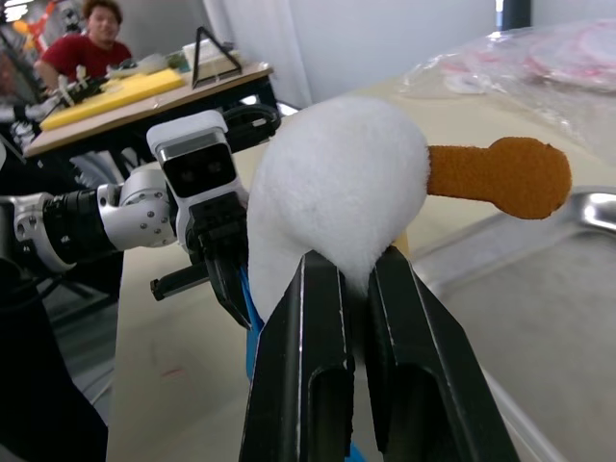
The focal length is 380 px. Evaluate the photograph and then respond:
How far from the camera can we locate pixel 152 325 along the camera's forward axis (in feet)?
1.05

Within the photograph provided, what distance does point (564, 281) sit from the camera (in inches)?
10.07

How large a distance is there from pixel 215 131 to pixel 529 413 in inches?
9.02

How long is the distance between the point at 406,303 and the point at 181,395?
239 millimetres

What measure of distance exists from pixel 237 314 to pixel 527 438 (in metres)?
0.15

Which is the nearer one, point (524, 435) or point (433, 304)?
point (433, 304)

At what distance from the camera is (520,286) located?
261mm

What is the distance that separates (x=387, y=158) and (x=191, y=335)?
0.866 ft

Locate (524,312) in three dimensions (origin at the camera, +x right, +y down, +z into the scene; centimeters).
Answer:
(13.8, 5.5, 24.3)

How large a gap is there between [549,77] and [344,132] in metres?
0.53

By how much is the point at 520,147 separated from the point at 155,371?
0.28 metres

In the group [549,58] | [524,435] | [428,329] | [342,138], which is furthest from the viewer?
[549,58]

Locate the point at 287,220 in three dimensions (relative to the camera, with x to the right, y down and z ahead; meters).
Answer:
(-0.005, -0.001, 0.091)

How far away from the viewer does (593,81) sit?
1.466ft

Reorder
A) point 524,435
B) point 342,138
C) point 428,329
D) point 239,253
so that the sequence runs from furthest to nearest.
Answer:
1. point 239,253
2. point 524,435
3. point 342,138
4. point 428,329

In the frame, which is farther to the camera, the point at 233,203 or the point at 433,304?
the point at 233,203

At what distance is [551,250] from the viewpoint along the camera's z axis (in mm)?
279

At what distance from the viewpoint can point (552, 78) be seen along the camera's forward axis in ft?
1.58

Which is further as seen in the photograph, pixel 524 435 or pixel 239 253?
pixel 239 253

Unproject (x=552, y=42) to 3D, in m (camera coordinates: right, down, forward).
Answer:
(0.355, -0.267, 0.551)

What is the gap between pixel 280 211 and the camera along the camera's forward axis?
9.3cm

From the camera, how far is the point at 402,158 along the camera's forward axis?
0.08 metres

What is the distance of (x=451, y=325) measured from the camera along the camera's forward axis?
2.56 inches
